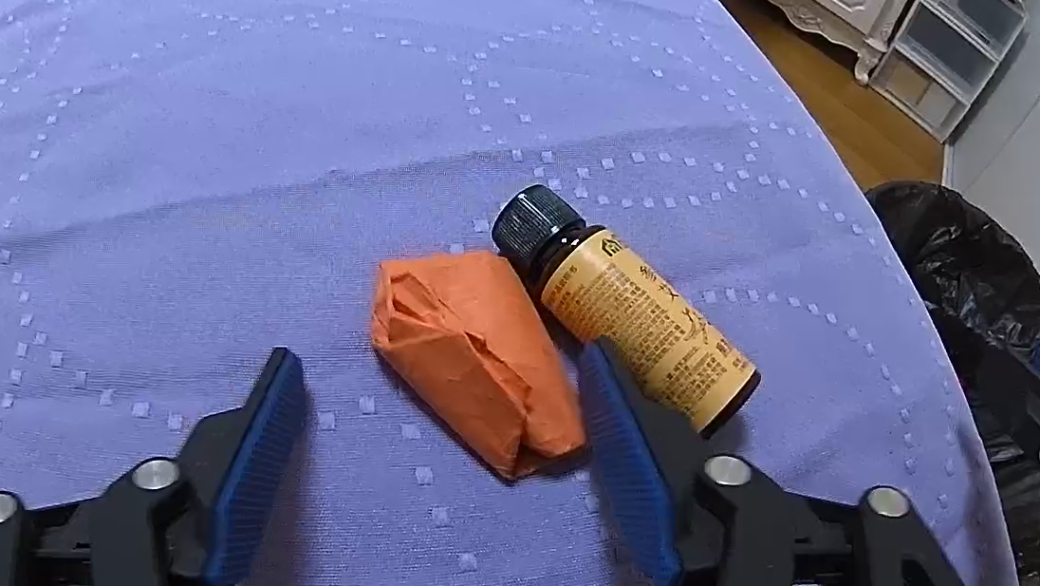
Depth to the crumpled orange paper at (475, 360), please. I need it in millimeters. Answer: Close to 112 millimeters.
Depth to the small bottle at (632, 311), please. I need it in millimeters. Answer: Close to 117 millimeters.
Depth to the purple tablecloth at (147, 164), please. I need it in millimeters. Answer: Close to 157 millimeters.
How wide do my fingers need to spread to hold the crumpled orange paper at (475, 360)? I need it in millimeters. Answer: About 31 millimeters.
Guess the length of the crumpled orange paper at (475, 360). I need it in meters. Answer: Approximately 0.053 meters.
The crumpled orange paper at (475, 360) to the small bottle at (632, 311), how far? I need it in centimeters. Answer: approx 3.5 centimeters
